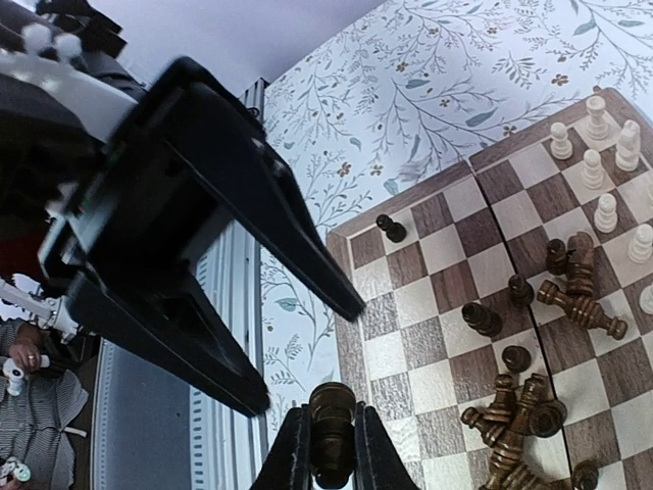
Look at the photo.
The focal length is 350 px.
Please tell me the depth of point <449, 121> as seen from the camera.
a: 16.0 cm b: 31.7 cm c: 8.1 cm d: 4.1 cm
b
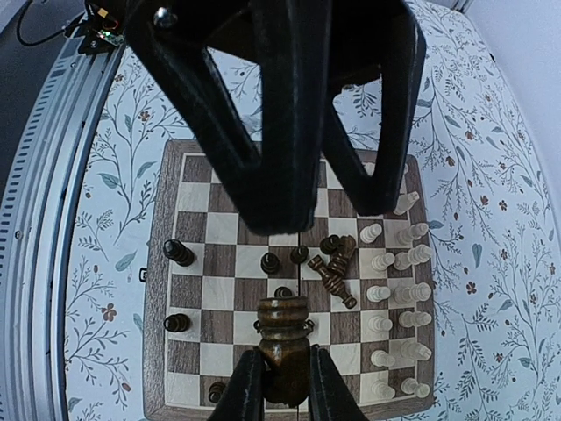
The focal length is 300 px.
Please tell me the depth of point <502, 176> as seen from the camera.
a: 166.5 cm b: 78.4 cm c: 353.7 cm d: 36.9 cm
d
